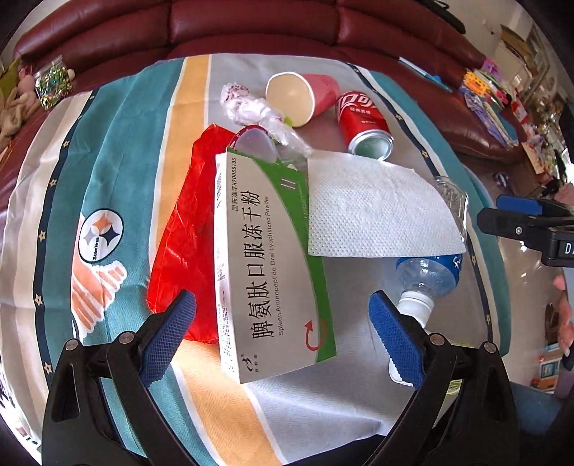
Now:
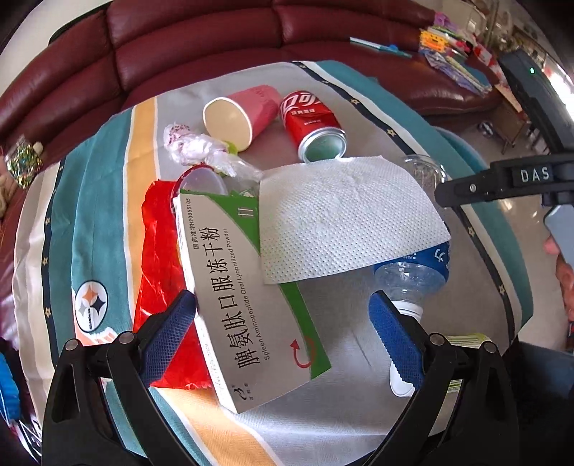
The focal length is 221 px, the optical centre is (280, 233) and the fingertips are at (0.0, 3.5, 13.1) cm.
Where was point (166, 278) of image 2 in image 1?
[201, 223]
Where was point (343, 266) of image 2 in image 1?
[379, 252]
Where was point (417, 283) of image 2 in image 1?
[433, 280]
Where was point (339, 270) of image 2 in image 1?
[375, 255]
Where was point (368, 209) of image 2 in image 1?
[404, 210]
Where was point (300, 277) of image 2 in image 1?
[342, 254]
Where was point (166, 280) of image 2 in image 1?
[201, 224]
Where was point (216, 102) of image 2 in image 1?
[286, 75]
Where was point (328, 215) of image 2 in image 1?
[371, 206]
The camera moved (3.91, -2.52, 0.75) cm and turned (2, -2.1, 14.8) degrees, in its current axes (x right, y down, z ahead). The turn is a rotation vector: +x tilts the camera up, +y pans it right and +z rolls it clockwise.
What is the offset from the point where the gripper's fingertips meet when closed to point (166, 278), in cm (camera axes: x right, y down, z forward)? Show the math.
Match in image 1: (201, 223)
Lens distortion: too large to triangulate
Depth ~ 15.5 cm
Right of the camera ~ -8.9 cm
Down from the camera ~ 3.5 cm
From the fingertips = (right, down, depth) - fingertips = (-8.9, 3.5, 15.5) - (0.0, 3.5, 13.1) = (-8.9, 0.0, 2.4) cm
Is that point where the fingertips would close? no
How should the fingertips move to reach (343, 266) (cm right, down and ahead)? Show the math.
Match in image 1: (379, 252)
Lens distortion: too large to triangulate
Depth ~ 13.5 cm
Right of the camera ~ 4.0 cm
Down from the camera ~ 2.1 cm
From the fingertips = (right, down, depth) - fingertips = (4.0, 2.1, 13.5) - (0.0, 3.5, 13.1) = (4.0, -1.4, 0.4) cm
Is that point where the fingertips would close? maybe
